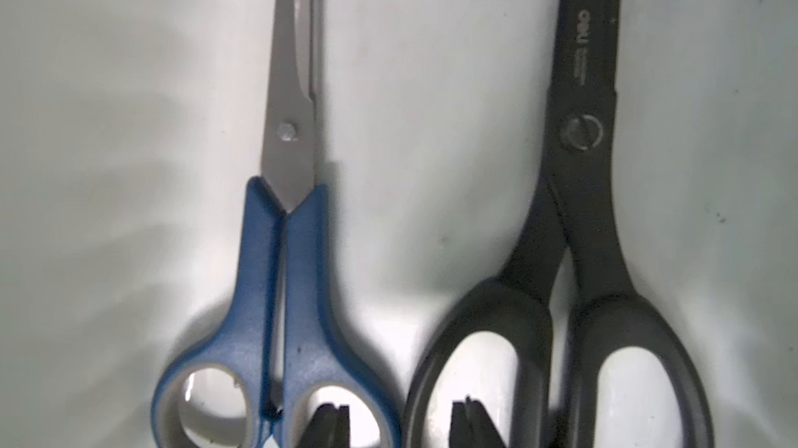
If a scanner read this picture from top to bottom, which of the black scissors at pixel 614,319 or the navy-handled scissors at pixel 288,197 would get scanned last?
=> The black scissors
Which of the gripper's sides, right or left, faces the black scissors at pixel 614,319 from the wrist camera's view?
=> Right
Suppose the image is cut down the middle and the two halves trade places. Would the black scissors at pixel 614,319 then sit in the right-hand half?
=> No
